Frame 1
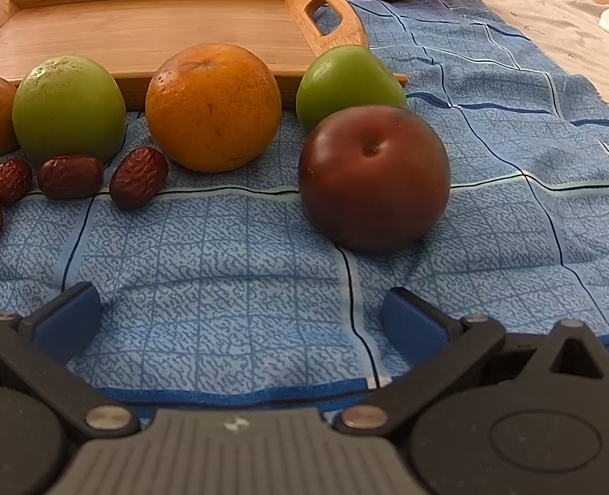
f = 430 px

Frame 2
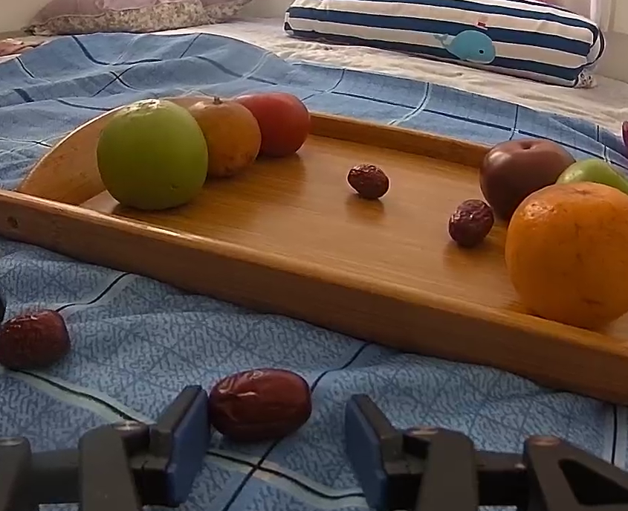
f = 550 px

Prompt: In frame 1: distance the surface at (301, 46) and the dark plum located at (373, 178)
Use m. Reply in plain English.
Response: Looks like 0.21 m.

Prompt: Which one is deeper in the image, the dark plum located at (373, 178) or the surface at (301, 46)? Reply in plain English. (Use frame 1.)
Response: It's the surface at (301, 46).

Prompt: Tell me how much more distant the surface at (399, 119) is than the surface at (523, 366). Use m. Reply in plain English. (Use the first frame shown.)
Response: 0.09 m more distance.

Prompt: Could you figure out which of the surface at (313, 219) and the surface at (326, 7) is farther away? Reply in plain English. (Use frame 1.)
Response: The farther one is the surface at (326, 7).

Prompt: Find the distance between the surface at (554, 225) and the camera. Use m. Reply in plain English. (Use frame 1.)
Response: Roughly 0.19 m from the viewpoint.

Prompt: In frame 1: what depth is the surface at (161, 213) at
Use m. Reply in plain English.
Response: Maybe 0.18 m.

